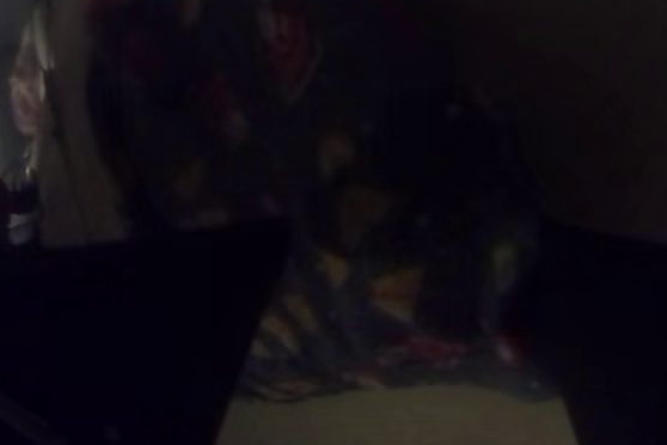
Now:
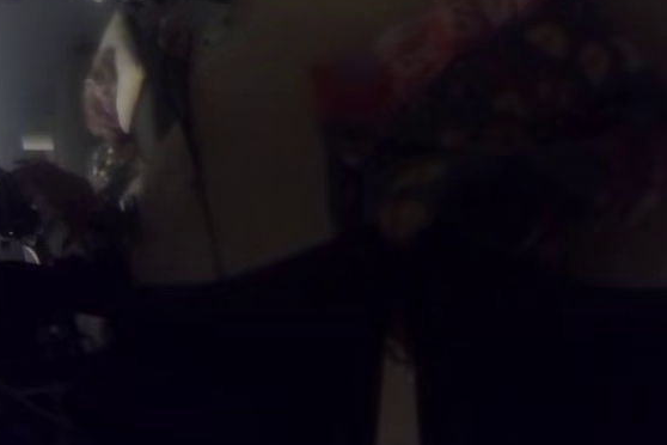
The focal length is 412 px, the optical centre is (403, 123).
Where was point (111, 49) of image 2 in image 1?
[32, 46]
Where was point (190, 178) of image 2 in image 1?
[55, 131]
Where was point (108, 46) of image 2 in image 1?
[28, 43]
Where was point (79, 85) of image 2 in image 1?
[6, 87]
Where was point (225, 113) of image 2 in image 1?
[69, 54]
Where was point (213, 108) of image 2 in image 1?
[62, 53]
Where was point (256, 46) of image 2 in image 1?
out of view
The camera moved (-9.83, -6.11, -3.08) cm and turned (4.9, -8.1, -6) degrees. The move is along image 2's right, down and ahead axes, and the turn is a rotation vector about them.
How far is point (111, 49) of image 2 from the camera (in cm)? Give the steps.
In image 1: (32, 46)
Lens distortion: too large to triangulate
Depth ≈ 169.2 cm
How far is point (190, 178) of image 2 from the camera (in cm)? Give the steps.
In image 1: (55, 131)
Lens distortion: too large to triangulate
Depth ≈ 42.0 cm
